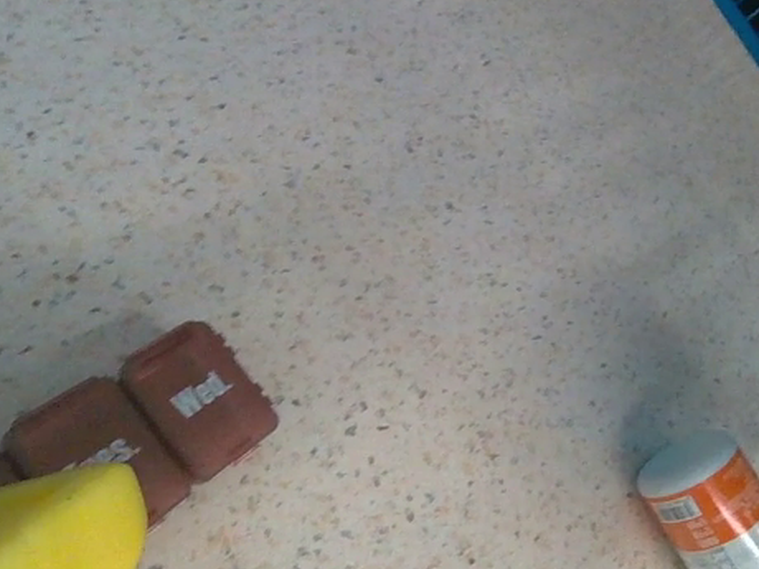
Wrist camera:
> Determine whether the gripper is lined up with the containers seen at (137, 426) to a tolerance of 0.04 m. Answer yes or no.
no
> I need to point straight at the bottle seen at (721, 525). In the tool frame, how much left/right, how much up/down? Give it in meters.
right by 0.099 m; down by 0.122 m
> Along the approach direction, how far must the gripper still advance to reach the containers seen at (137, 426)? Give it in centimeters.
approx. 5.7 cm
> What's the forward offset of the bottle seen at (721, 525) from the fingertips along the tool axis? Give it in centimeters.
approx. 10.4 cm
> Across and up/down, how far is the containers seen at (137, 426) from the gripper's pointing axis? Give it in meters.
left by 0.081 m; down by 0.037 m
